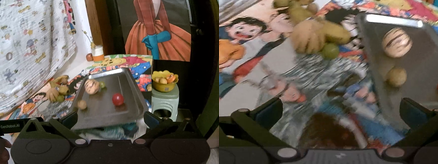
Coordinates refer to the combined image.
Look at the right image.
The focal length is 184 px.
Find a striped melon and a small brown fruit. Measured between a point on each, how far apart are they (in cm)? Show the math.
Striped melon: at (396, 43), depth ≈ 30.1 cm
Small brown fruit: at (396, 77), depth ≈ 25.8 cm
Difference across the image ≈ 5.4 cm
Depth difference = 30.1 − 25.8 = 4.3 cm
Distance = √(difference across the image² + depth difference²) = √(5.4² + 4.3²) = 6.9 cm
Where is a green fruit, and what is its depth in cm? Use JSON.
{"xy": [330, 51], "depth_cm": 28.1}
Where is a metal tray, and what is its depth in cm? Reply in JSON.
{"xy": [391, 19], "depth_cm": 43.5}
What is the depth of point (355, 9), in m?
0.47
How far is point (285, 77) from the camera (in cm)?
23.8
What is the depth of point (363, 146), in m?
0.18
